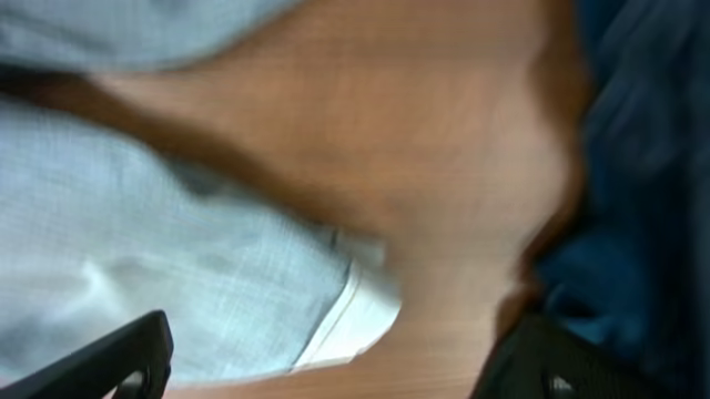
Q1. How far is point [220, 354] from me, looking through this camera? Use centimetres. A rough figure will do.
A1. 22

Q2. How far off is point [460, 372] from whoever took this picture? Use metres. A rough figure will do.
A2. 0.26

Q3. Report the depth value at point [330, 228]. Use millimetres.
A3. 228

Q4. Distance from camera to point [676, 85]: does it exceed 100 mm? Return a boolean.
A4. True

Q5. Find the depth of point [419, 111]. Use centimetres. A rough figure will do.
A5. 22

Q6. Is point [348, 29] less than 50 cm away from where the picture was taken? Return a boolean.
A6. True

